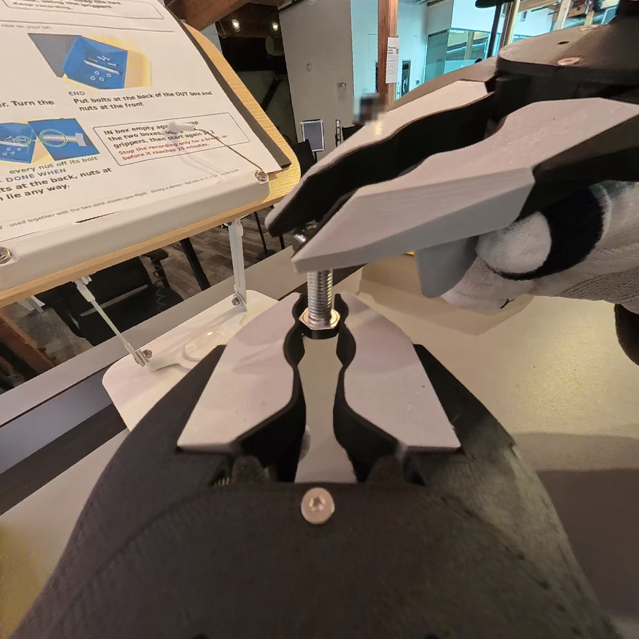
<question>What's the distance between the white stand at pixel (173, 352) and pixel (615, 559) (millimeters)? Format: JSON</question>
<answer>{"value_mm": 404}</answer>
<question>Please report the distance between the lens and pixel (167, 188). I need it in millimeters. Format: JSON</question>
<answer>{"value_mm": 225}</answer>
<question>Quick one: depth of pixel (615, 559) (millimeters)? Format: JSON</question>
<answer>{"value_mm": 151}</answer>
